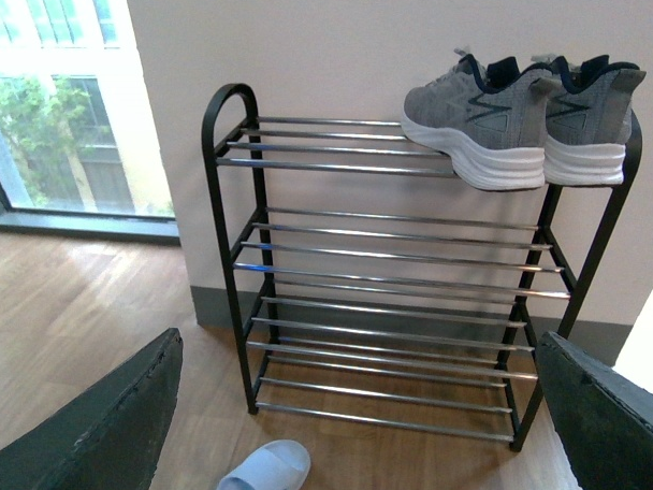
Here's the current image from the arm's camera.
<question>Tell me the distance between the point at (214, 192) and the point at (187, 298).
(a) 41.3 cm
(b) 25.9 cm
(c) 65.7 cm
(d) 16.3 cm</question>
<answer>c</answer>
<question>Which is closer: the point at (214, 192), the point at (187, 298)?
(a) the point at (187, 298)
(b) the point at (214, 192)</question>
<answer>b</answer>
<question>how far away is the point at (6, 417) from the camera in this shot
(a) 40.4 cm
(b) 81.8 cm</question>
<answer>b</answer>
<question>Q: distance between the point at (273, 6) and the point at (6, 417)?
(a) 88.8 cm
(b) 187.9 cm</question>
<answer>a</answer>
